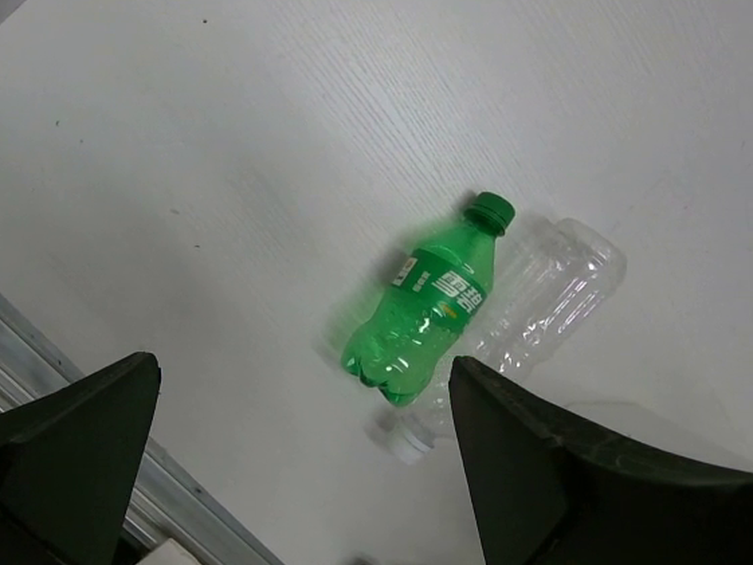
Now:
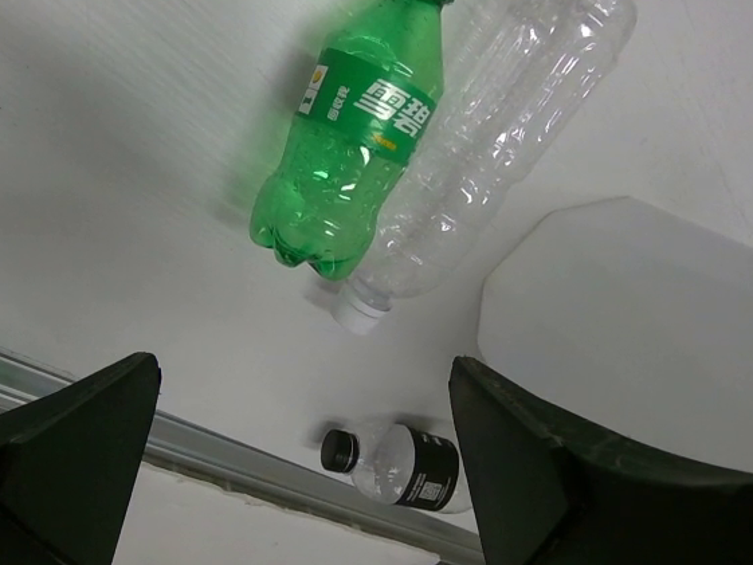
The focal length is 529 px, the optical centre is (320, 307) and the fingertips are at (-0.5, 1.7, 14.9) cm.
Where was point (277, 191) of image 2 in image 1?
[368, 333]
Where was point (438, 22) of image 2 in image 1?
[493, 246]
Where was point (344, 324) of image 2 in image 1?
[394, 452]
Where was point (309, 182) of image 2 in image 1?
[392, 330]
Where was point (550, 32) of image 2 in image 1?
[567, 264]
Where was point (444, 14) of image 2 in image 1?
[497, 242]
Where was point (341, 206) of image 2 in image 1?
[413, 348]
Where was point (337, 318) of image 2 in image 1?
[389, 449]
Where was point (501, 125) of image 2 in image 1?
[532, 319]
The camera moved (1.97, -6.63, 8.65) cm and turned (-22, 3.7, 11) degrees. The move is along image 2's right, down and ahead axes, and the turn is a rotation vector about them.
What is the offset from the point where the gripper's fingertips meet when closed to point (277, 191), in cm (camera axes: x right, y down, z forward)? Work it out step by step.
Same point in image 1: (368, 333)
Lens distortion: small
Corrected for the turn = (368, 333) rotated by (22, -3.7, -11) degrees = (319, 117)
Shift in y = 117 − 191 = -74 px
Pixels from centre = 117 − 307 = -190 px
Depth = (focal length × move down − pixels from centre × move ahead) ÷ shift = (529 × (-6.63) − (-190) × 8.65) ÷ (-74) = (-3507.27 − (-1643.5)) ÷ (-74) = -1863.77 ÷ (-74) = 25.2 cm
Right of the camera = (x − centre x) × depth ÷ focal length = (277 − 320) × 25.2 ÷ 529 = -2.0 cm
Down from the camera = (y − centre y) × depth ÷ focal length = (191 − 307) × 25.2 ÷ 529 = -5.5 cm
Offset = (right, down, depth) − fingertips = (-2.0, -5.5, 25.2) − (-0.5, 1.7, 14.9) = (-1.5, -7.2, 10.3) cm
If I closed now, would that point be between the fingertips? no
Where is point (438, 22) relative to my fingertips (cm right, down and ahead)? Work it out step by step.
Same point in image 1: (493, 246)
Lens distortion: small
Corrected for the turn = (493, 246) rotated by (22, -3.7, -11) degrees = (440, -11)
Shift in y = -11 − 22 = -33 px
Pixels from centre = -11 − 307 = -318 px
Depth = (focal length × move down − pixels from centre × move ahead) ÷ shift = (529 × (-6.63) − (-318) × 8.65) ÷ (-33) = (-3507.27 − (-2750.7)) ÷ (-33) = -756.57 ÷ (-33) = 22.9 cm
Right of the camera = (x − centre x) × depth ÷ focal length = (438 − 320) × 22.9 ÷ 529 = 5.1 cm
Down from the camera = (y − centre y) × depth ÷ focal length = (22 − 307) × 22.9 ÷ 529 = -12.3 cm
Offset = (right, down, depth) − fingertips = (5.1, -12.3, 22.9) − (-0.5, 1.7, 14.9) = (5.6, -14.0, 8.0) cm
If I closed now, would that point be between the fingertips? no
